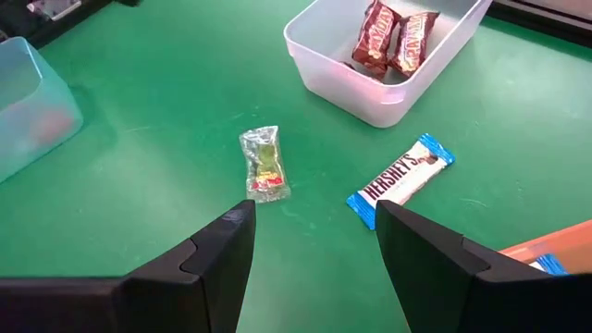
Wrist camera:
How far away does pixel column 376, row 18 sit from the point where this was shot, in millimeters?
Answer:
I'd estimate 304 millimeters.
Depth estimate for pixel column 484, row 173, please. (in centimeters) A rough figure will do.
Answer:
About 24 centimeters from the camera.
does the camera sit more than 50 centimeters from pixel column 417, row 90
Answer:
No
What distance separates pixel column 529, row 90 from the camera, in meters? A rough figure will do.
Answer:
0.27 meters from the camera.
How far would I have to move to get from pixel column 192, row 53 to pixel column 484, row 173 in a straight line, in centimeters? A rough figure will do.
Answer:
Close to 35 centimeters.
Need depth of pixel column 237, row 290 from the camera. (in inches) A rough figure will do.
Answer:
3 inches, roughly.
